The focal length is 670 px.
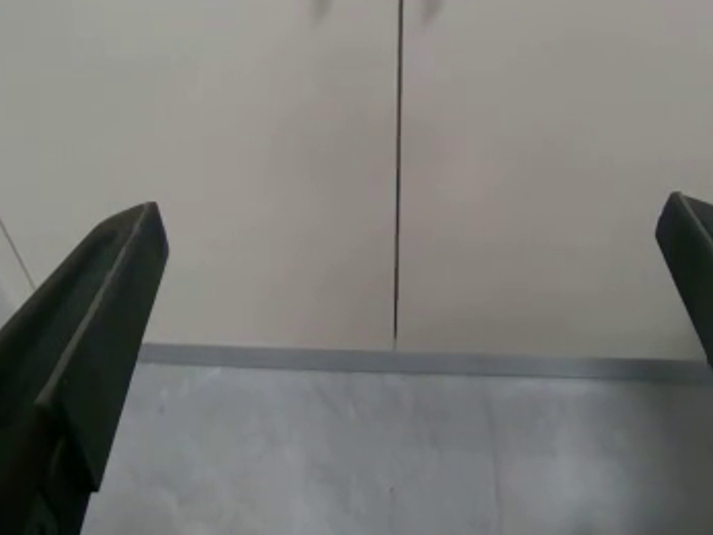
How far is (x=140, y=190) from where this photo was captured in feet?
1.997

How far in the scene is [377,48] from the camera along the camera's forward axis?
49.8 cm

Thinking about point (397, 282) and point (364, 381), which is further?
point (364, 381)

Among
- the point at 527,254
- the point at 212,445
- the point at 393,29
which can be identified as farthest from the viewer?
the point at 212,445

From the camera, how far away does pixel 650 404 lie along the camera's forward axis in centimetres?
81.8

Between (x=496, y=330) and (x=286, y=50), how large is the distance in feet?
1.233

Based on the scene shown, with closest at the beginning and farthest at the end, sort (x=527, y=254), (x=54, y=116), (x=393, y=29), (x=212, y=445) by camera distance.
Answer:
(x=393, y=29)
(x=54, y=116)
(x=527, y=254)
(x=212, y=445)

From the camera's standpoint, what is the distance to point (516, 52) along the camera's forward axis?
0.494 m

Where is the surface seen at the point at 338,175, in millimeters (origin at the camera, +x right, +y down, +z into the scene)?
(-18, -82, 585)

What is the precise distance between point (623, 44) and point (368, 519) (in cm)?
53.2

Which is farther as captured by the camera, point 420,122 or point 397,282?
point 397,282

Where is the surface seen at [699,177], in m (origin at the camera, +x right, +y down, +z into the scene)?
(0.294, -0.078, 0.566)

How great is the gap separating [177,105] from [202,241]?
0.152 meters

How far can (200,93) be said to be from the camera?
1.750 ft

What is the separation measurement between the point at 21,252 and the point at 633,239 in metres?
0.600

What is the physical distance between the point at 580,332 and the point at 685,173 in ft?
0.705

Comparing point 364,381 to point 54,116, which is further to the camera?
point 364,381

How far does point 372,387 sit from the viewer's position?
840mm

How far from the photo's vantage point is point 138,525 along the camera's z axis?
0.721 meters

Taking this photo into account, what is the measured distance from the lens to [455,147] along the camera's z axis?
558 millimetres

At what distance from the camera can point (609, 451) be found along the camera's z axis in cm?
77.7

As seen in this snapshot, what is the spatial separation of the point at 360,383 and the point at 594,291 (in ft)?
1.047

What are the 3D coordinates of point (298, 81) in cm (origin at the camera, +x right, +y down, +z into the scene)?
(-4.7, -14.8, 52.1)
